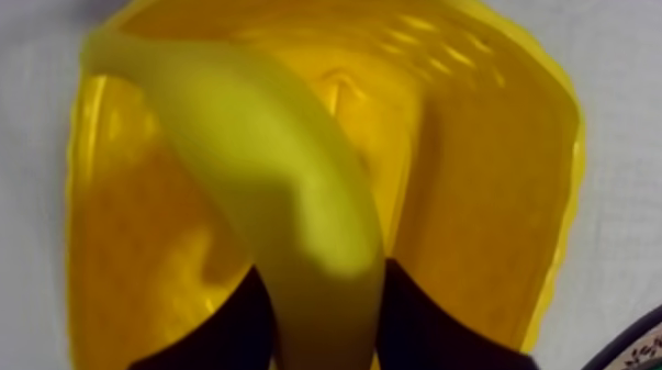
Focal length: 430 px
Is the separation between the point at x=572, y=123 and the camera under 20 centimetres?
yes
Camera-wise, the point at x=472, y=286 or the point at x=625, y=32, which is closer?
the point at x=472, y=286
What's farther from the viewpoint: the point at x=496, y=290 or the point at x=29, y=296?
the point at x=29, y=296
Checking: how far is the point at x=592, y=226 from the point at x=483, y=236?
13.3 centimetres
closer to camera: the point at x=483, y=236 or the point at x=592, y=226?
the point at x=483, y=236
